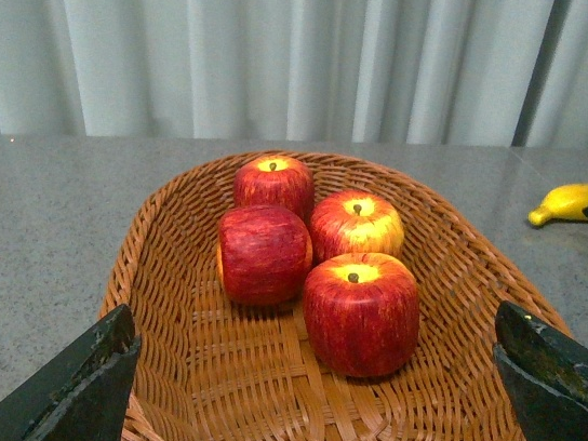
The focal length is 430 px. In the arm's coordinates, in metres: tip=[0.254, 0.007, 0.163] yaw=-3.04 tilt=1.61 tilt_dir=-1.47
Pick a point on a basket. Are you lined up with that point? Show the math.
Basket: pixel (171, 310)
Spot straight below the gripper: below the picture
Gap right in the picture ≈ -0.068 m
Gap up in the picture ≈ 0.142 m
Picture right, in the arm's axes = (cos(yaw), sin(yaw)) = (cos(-3.04), sin(-3.04)) = (-0.995, -0.101)
Picture up, in the arm's axes = (-sin(yaw), cos(yaw)) = (0.101, -0.995)
Move = gap right × picture right + gap up × picture up = -0.068 × (-0.995, -0.101) + 0.142 × (0.101, -0.995) = (0.082, -0.134) m
New position = tip + move = (0.254, 0.007) + (0.082, -0.134) = (0.336, -0.127) m
Distance to move = √(0.082² + (-0.134)²) = 0.157 m
Lined up (within 0.02 m)? 0.157 ≥ 0.02, so no
